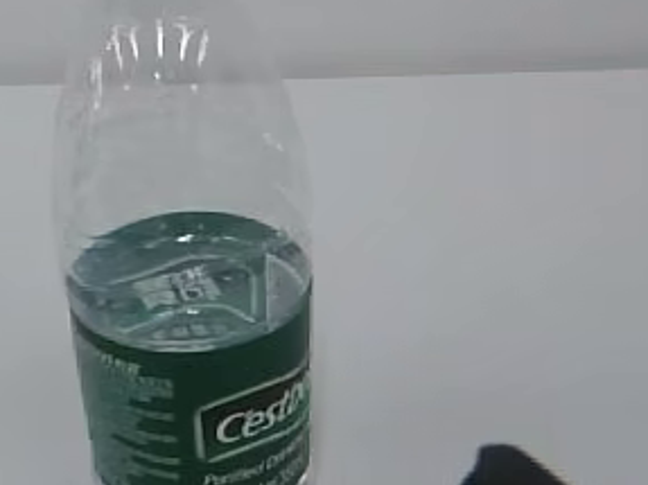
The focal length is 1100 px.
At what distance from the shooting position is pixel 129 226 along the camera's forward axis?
9.14 inches

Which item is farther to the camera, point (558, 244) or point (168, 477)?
point (558, 244)

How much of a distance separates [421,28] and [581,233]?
0.489 feet

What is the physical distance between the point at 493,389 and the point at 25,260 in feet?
0.586

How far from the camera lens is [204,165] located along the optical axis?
233mm

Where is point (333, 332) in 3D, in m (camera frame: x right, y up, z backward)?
(0.003, -0.030, -0.372)

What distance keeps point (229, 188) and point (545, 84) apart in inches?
12.16

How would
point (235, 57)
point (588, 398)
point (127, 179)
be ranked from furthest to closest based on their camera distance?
point (235, 57)
point (588, 398)
point (127, 179)

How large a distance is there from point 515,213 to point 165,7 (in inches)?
9.70

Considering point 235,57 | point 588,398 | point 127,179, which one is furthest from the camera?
point 235,57

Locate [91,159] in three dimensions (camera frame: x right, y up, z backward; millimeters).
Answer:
(-49, 18, -229)

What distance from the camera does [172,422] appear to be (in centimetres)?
24.8

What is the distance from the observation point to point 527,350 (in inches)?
14.30

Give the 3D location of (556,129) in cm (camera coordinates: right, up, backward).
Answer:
(9.6, 4.7, -48.2)

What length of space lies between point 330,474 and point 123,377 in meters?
0.093

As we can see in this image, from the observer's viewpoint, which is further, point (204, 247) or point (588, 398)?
point (588, 398)

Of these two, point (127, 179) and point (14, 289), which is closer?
point (127, 179)

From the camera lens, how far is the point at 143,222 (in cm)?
23.2

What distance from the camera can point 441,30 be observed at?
523mm

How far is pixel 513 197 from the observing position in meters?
0.440

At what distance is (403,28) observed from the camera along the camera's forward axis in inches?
20.54

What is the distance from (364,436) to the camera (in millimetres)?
331

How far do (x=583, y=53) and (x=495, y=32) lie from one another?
0.042 metres
